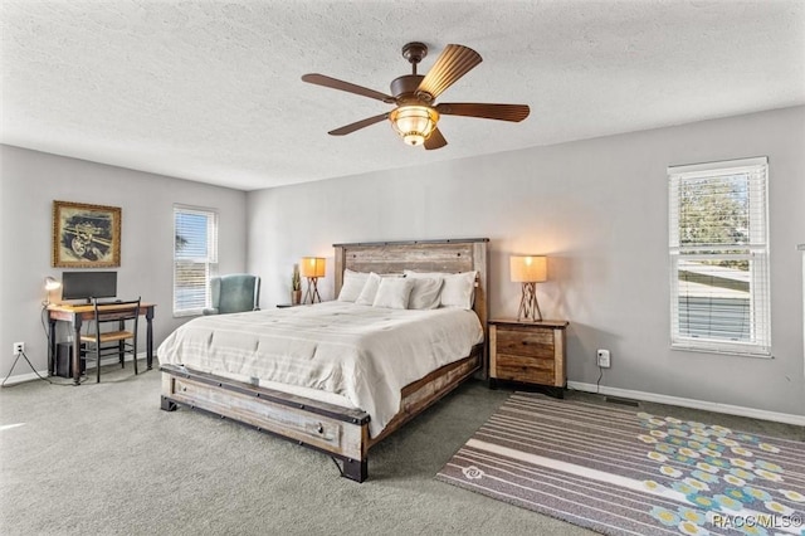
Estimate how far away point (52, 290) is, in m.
4.299
